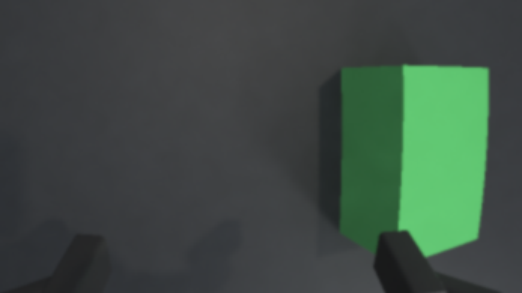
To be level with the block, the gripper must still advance 4.5 centimeters.
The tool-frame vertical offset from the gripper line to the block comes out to 1.1 centimeters up.
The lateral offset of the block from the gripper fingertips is 6.5 centimeters to the right.
